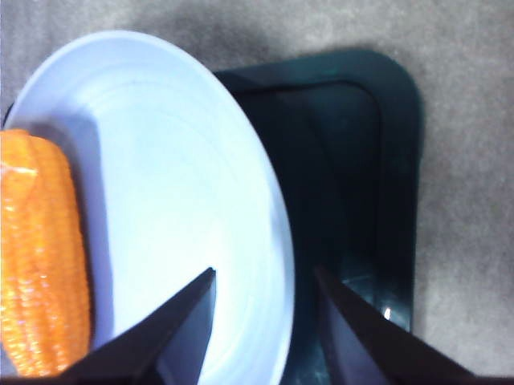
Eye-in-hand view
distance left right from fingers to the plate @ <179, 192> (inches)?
Best guess: 1.6 in to the left.
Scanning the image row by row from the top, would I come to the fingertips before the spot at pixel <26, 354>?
Yes.
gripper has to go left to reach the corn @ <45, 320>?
Yes.
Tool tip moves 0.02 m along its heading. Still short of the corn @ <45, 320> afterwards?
Yes.
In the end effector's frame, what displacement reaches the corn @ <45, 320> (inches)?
Move the gripper 4.2 in to the left, 2.0 in down and 1.5 in forward.
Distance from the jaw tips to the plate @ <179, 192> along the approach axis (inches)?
2.2 in forward.
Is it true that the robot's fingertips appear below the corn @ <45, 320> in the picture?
No.
